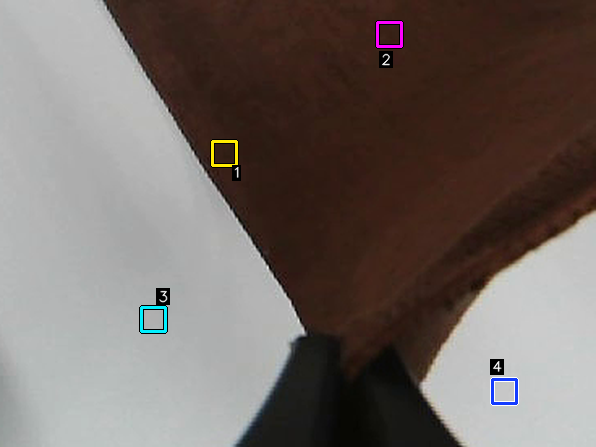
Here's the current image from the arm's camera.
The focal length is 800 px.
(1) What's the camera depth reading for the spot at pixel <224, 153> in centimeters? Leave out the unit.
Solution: 47.2
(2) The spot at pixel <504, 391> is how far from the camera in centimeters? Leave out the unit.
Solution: 44.8
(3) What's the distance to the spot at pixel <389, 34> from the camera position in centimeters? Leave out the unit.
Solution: 47.9
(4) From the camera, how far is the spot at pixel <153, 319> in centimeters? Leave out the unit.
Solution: 45.8
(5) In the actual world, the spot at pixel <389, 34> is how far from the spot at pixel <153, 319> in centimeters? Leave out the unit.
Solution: 21.8
